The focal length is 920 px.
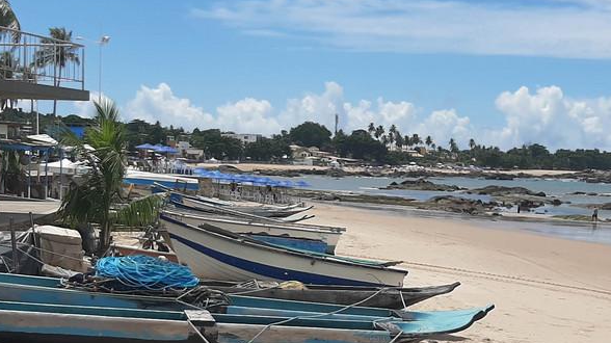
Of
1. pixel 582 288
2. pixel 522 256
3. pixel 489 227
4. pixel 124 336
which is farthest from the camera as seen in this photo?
pixel 489 227

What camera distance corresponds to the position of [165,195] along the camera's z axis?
18.3 metres

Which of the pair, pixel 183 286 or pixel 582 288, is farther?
pixel 582 288

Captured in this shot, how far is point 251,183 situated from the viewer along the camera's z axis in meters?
42.5

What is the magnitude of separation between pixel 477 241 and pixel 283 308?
23349 millimetres

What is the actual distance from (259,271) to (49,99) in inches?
280

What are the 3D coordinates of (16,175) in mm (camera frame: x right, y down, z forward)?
(-8720, 141, 28288)

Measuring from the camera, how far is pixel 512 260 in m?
28.6

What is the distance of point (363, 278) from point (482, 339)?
10.6 feet

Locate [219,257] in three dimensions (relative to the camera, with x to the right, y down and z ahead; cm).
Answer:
(-161, 162, 1735)

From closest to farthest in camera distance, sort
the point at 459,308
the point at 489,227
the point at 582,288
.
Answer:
the point at 459,308
the point at 582,288
the point at 489,227

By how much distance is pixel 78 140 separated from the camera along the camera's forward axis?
706 inches

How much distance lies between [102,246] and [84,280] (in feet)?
18.2

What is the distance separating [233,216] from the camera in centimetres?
2536

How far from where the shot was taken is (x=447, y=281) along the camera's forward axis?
2143 cm

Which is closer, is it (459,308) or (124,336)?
(124,336)

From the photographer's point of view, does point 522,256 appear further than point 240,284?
Yes

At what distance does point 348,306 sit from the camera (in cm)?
1322

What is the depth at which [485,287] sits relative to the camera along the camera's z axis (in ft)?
67.1

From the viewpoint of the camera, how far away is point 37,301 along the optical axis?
11.9 m

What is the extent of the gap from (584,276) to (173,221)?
12864mm

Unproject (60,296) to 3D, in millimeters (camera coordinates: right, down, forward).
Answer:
(-3114, 1603, 11787)

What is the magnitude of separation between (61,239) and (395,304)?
6216mm
